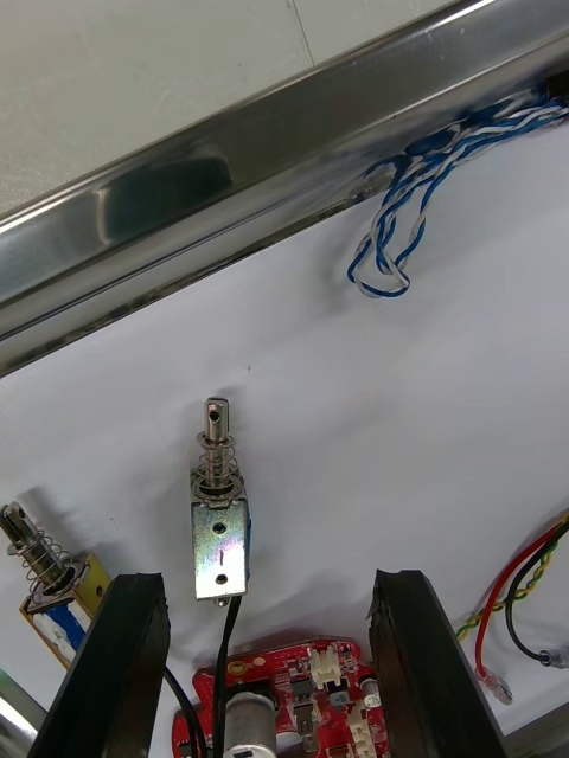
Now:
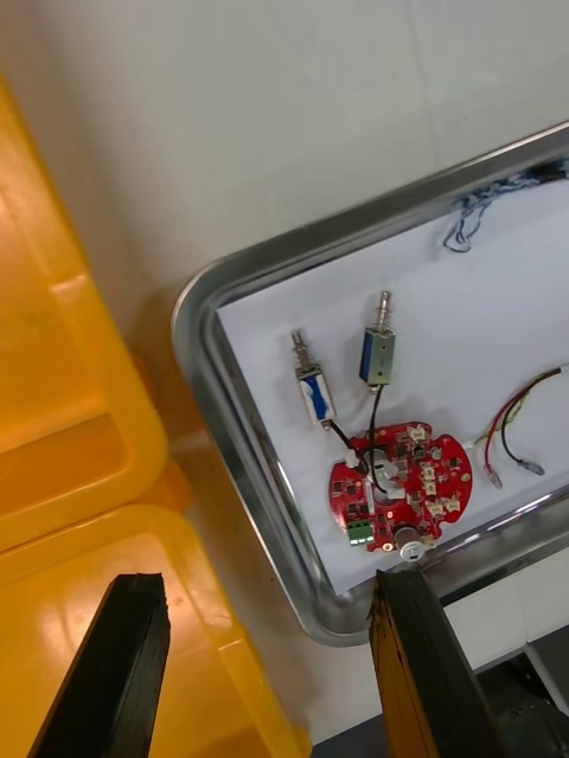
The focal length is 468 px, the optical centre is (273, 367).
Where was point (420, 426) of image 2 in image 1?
[333, 650]
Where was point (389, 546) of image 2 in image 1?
out of view
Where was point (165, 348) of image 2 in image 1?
out of view
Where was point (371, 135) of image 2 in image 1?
[125, 18]
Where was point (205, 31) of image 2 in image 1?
out of view
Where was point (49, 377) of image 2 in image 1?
out of view
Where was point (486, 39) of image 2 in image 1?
out of view
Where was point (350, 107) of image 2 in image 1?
out of view
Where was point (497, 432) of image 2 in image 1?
[497, 613]
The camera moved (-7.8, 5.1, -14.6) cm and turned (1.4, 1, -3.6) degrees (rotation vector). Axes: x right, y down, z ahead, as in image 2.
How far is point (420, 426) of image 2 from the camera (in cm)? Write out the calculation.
In image 1: (333, 650)
Lens distortion: small
With the camera's turn undone = (333, 650) rotated by (-1.4, -1, 3.6) degrees = (307, 668)
Disparity in y = 668 - 426 = 242 px
Pixels from centre = 668 - 367 = 301 px
Depth = (focal length * move down - pixels from centre * move ahead) / disparity = (468 * 5.1 - 301 * (-14.6)) / 242 = (2386.8 - (-4394.6)) / 242 = 6781.4 / 242 = 28.0 cm
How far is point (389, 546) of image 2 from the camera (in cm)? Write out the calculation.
In image 1: out of view, so can't triangulate
Estimated depth ~ 30.4 cm
